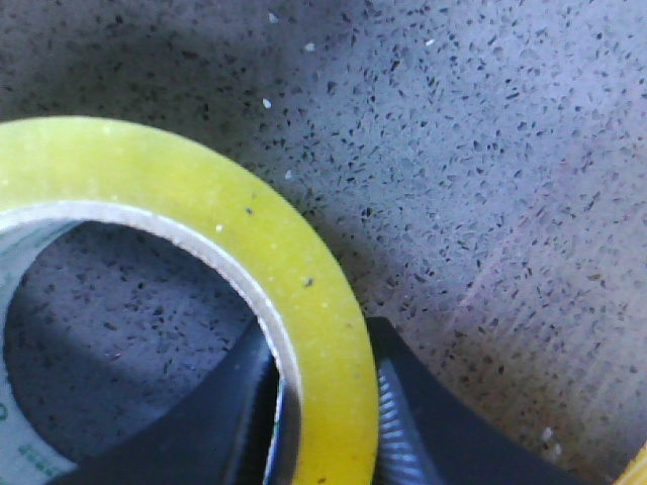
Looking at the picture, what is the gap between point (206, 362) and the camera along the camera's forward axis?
128mm

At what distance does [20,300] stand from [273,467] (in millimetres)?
76

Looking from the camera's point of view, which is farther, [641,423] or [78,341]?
[641,423]

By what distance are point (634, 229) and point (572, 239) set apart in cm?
2.0

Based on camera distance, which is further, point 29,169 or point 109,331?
point 109,331

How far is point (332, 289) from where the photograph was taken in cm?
9.2

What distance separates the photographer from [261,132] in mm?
132

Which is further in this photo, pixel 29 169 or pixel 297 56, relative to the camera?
pixel 297 56

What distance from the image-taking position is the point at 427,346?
0.462ft

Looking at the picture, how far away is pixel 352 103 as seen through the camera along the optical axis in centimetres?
13.4

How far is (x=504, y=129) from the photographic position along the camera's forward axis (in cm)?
14.1

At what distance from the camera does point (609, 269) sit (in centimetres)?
14.7

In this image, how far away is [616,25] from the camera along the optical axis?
14.3cm

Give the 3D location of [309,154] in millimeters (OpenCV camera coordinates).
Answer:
(-3, -21, 134)

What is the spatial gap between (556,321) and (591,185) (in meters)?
0.041

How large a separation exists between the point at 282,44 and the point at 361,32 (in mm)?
21

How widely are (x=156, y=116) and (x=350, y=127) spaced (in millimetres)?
51

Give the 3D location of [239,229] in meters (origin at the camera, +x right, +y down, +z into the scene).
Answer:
(-0.014, 0.000, 0.089)

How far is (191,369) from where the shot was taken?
0.128 metres

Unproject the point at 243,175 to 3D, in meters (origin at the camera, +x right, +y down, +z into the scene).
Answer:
(-0.014, -0.010, 0.090)

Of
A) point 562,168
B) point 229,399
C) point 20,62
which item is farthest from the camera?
point 562,168

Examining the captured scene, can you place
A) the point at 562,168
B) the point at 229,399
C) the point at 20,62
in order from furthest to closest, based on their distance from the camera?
the point at 562,168 > the point at 20,62 > the point at 229,399

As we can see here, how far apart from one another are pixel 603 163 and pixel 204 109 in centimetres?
11.4
